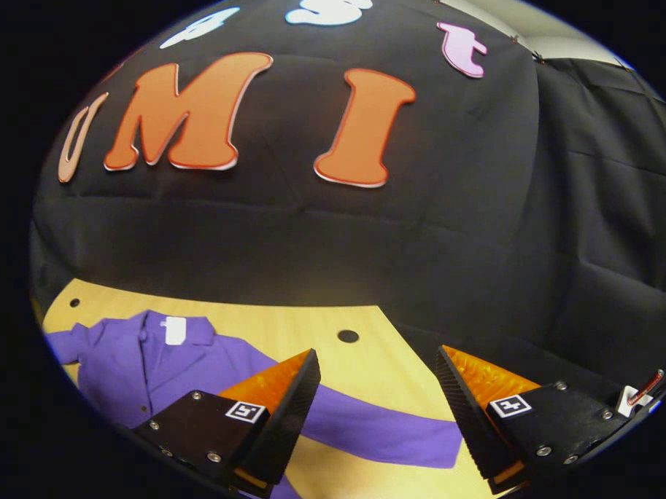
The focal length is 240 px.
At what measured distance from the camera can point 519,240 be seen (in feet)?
1.798

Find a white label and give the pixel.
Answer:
(175,330)

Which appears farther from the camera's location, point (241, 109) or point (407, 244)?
point (407, 244)

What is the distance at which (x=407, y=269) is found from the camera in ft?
2.085

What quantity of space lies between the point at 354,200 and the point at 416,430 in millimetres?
520

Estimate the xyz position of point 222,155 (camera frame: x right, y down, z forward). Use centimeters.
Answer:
(-22.0, -20.3, 38.3)

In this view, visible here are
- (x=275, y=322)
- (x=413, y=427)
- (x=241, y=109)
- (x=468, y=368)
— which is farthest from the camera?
(x=275, y=322)

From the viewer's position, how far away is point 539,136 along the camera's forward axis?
0.427 m

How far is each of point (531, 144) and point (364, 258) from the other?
26.24 inches

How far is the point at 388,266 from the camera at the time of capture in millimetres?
618

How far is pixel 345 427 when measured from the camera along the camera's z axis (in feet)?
0.852

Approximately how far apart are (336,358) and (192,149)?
1.845 ft

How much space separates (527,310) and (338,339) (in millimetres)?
588

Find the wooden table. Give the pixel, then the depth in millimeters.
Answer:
[368,365], 432 millimeters

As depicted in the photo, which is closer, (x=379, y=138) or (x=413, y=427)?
(x=413, y=427)

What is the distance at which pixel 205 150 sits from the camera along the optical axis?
1.204 feet

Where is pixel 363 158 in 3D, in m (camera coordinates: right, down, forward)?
(0.058, -0.216, 0.452)

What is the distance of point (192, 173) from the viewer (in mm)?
385

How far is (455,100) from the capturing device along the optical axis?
0.409 m
